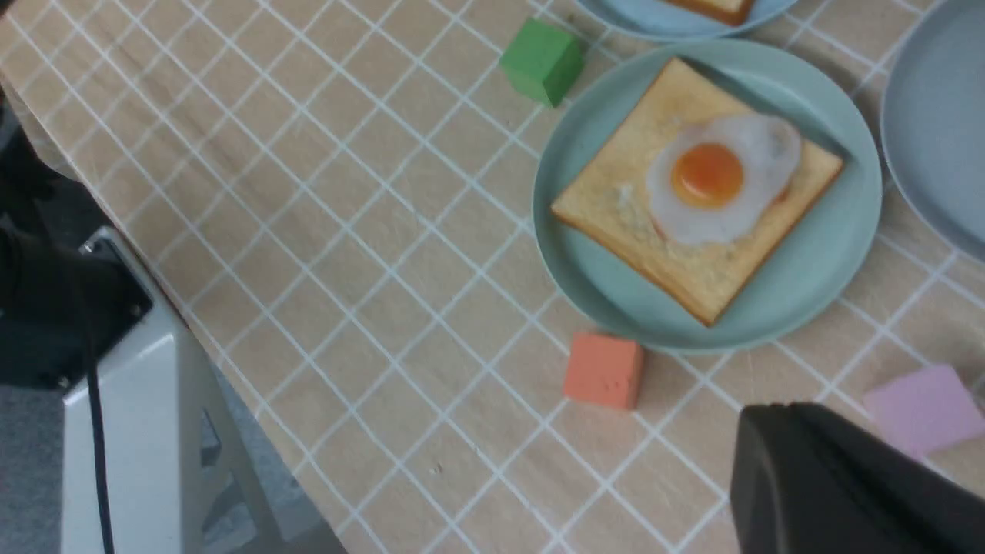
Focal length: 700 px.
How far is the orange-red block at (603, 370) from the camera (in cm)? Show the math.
Physical size ≈ 3.8 cm
Edge pixels: (567, 364), (639, 377)
Size in the image = sqrt((639 - 567)^2 + (377 - 364)^2) = 73 px
Distance from the camera = focal length * physical size / size in the image = 700 * 3.8 / 73 = 36.4 cm
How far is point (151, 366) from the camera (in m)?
0.496
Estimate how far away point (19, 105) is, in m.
0.616
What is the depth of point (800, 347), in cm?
37.2
